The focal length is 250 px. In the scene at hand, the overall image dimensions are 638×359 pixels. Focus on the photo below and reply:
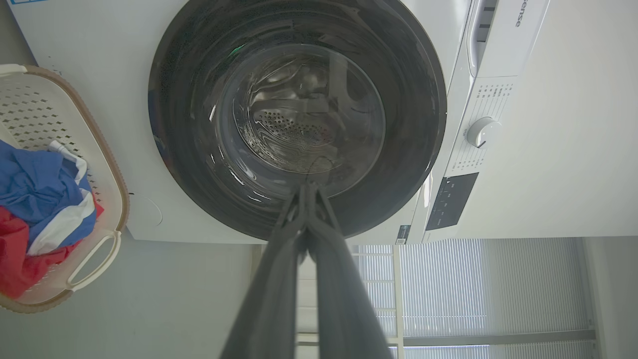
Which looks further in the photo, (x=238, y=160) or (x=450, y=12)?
(x=238, y=160)

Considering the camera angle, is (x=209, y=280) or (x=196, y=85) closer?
(x=196, y=85)

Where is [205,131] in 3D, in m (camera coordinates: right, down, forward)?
(-0.202, -0.077, 0.442)

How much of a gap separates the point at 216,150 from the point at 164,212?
9.48 inches

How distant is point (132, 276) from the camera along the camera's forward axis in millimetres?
668

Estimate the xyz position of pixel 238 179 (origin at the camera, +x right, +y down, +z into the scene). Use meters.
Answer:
(-0.162, 0.013, 0.504)

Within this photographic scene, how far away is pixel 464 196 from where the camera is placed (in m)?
0.549

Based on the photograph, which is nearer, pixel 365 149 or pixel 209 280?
pixel 365 149

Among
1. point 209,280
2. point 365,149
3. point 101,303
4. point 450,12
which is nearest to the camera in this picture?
point 450,12

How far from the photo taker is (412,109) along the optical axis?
399 mm

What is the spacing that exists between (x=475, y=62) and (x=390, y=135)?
0.567 feet

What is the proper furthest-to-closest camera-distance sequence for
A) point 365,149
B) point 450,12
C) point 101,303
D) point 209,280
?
point 209,280
point 101,303
point 365,149
point 450,12

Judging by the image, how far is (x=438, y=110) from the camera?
0.386m

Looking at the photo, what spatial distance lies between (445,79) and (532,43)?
0.464 feet

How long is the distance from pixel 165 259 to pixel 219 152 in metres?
0.575

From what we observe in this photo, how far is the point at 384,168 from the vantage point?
0.467 metres

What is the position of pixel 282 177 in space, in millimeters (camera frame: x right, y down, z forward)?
(-79, 10, 561)

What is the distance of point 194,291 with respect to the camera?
991 mm

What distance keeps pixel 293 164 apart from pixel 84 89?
0.405 m

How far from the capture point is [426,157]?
425mm

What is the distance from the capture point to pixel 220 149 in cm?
47.6

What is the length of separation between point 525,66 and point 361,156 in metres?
0.310

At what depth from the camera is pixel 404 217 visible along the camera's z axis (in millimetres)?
559
